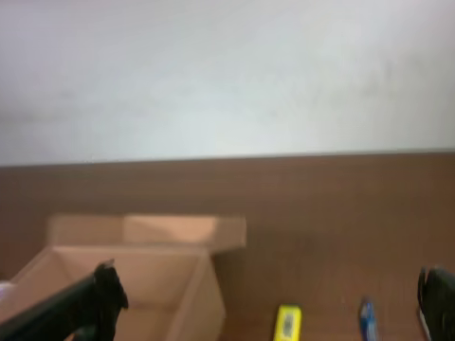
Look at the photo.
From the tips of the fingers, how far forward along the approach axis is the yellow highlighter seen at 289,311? Around 17.6 centimeters forward.
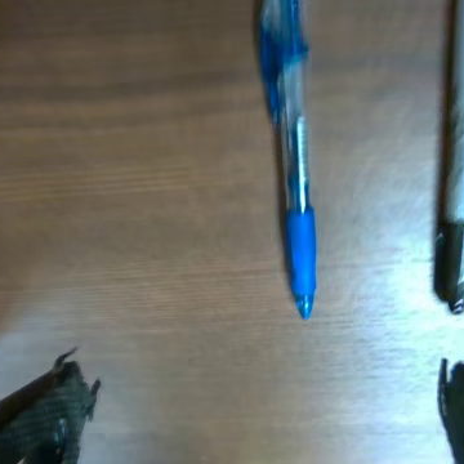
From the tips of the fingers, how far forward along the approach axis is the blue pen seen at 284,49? Around 8.3 centimeters forward.
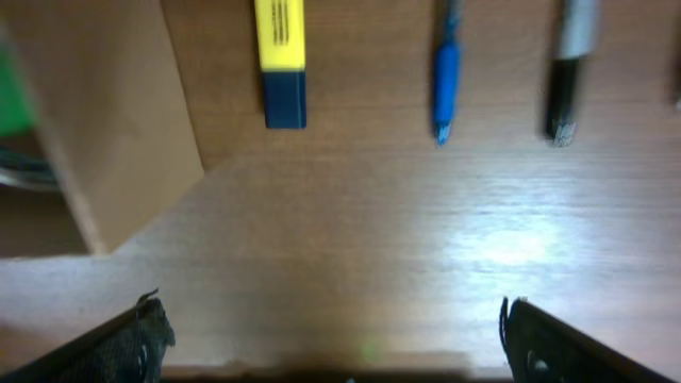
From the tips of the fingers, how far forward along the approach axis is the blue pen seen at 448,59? Around 12.8 centimeters forward.
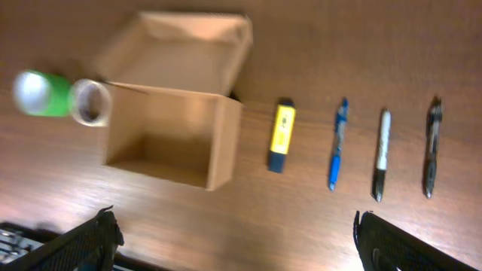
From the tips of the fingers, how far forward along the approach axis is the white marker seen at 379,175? Around 23.8 centimeters forward.
